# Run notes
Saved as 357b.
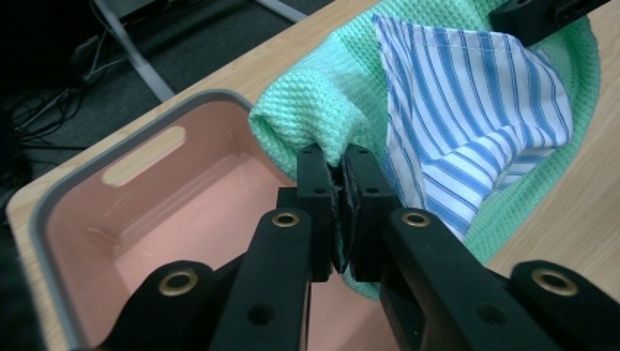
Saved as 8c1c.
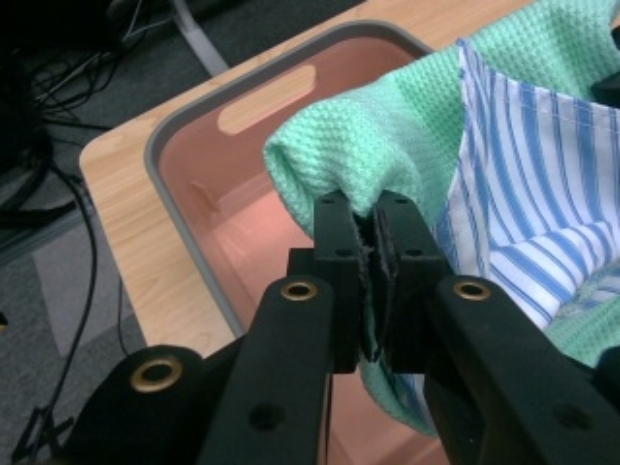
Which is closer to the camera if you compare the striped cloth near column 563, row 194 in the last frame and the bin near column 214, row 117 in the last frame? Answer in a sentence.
Measured from the camera, the closer of the striped cloth near column 563, row 194 in the last frame and the bin near column 214, row 117 in the last frame is the striped cloth.

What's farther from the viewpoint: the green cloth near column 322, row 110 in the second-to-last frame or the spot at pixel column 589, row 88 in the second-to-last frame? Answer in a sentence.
Between the green cloth near column 322, row 110 in the second-to-last frame and the spot at pixel column 589, row 88 in the second-to-last frame, the one lying at greater depth is the spot at pixel column 589, row 88 in the second-to-last frame.

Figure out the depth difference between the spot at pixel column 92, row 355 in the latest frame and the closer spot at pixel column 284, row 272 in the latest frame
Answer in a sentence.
The range offset of the spot at pixel column 92, row 355 in the latest frame beyond the spot at pixel column 284, row 272 in the latest frame is 765 millimetres.

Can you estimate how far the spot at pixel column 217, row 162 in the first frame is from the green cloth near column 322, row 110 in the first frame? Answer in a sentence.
Going straight from the green cloth near column 322, row 110 in the first frame to the spot at pixel column 217, row 162 in the first frame covers 268 millimetres.

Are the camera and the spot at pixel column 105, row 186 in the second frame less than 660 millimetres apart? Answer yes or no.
Yes.

